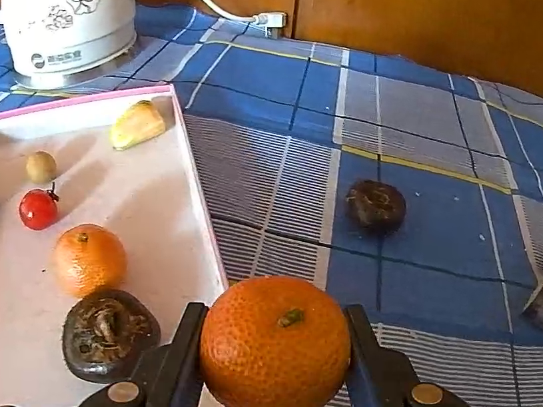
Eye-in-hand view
Operator: What's farther from the viewpoint: the tangerine at (274, 360) or the small red fruit at (36, 209)? Reply in plain English.
Robot: Given the tangerine at (274, 360) and the small red fruit at (36, 209), the farther one from the lens is the small red fruit.
Operator: Could you tell me the width of the dark brown round fruit at (374, 203)? Reply in plain English.
Robot: The real width of the dark brown round fruit at (374, 203) is roughly 4.2 cm.
Operator: Checking: how far is the dark brown round fruit at (374, 203) from my camera right now? Reply in plain English.
Robot: The camera is separated from the dark brown round fruit at (374, 203) by 26.7 cm.
